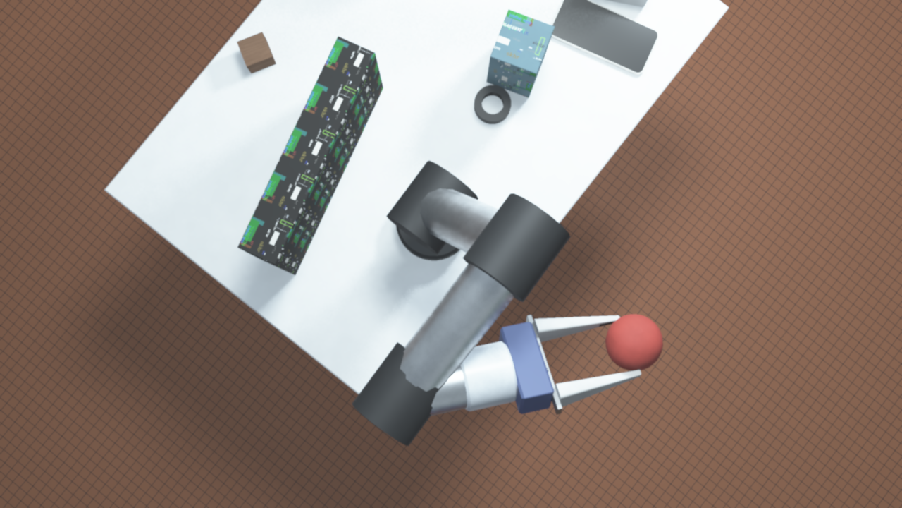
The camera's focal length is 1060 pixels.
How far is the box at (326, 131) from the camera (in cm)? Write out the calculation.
Actual span ≈ 30.4 cm
Edge pixels: (266, 261), (366, 48)
Apparent span = √((366 − 266)² + (261 − 48)²) = 235 px
Distance from the camera = focal length × actual span ÷ apparent span = 1060 × 30.4 ÷ 235 = 137.1 cm
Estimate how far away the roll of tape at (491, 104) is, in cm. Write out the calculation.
Actual span ≈ 5.7 cm
Edge pixels: (489, 123), (495, 85)
Apparent span = √((495 − 489)² + (123 − 85)²) = 38 px
Distance from the camera = focal length × actual span ÷ apparent span = 1060 × 5.7 ÷ 38 = 159.0 cm
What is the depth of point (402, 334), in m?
1.54
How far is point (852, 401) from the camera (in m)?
2.21
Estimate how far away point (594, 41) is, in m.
1.57
